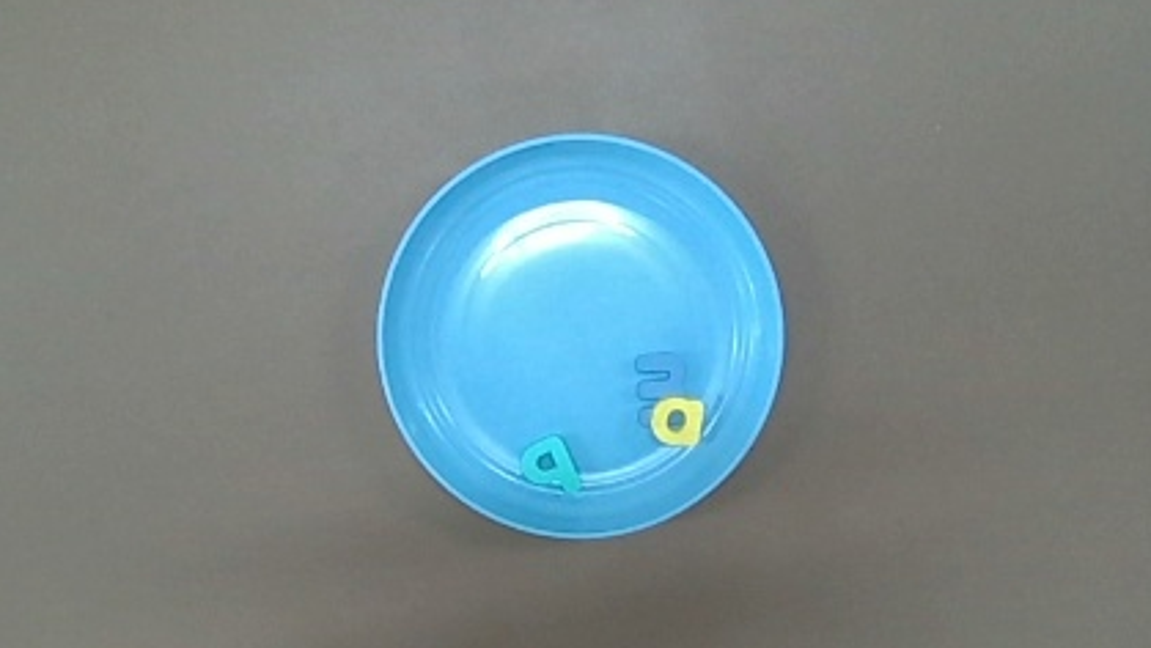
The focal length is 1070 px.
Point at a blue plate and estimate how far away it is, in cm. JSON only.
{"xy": [583, 300], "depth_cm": 53.5}
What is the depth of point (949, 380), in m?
0.54
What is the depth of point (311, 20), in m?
0.53
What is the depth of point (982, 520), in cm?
55.0
